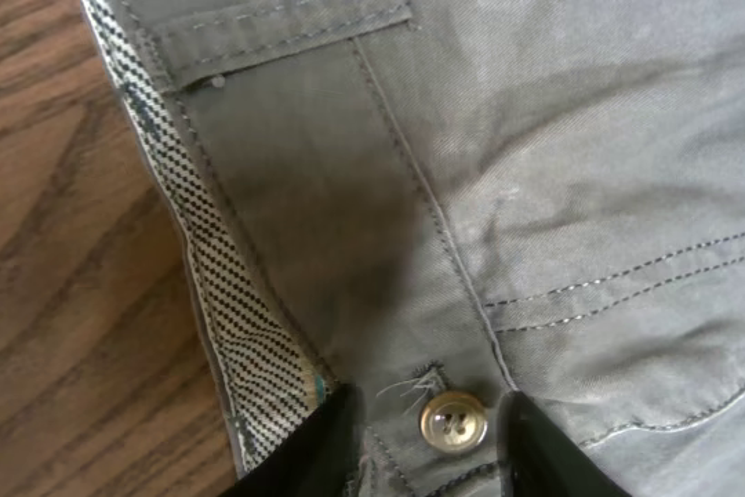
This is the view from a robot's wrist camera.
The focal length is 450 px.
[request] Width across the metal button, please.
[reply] 0.017 m
